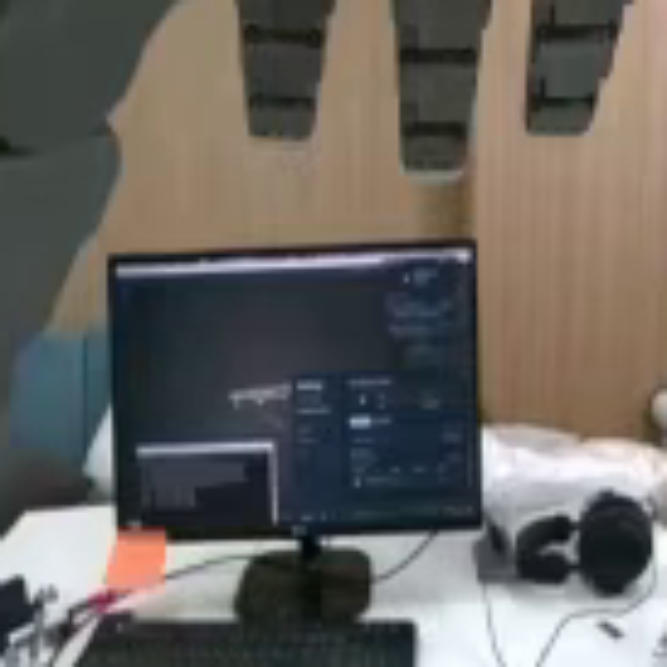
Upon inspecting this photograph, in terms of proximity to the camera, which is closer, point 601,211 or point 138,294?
point 138,294

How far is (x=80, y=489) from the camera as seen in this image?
214.3 cm

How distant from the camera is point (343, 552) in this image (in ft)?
3.603

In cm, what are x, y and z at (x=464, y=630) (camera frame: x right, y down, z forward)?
(18.4, 31.3, 90.8)

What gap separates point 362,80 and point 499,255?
761 millimetres

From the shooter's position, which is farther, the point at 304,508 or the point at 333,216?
the point at 333,216

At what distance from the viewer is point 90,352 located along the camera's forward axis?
269.8cm

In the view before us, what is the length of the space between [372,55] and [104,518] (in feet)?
6.069

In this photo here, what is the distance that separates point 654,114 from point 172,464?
90.84 inches

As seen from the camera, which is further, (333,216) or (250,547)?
(333,216)

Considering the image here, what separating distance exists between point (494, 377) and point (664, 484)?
4.793ft

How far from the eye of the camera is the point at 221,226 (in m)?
2.706

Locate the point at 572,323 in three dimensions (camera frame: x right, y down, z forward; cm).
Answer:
(95.0, -3.0, 257.9)

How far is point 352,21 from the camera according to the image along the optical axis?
267.3 cm

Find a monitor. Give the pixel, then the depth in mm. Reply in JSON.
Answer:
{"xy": [294, 396], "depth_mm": 1002}

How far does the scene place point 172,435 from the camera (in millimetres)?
1017

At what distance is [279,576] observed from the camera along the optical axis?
104.7 cm

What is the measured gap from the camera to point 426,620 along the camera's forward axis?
93.7cm
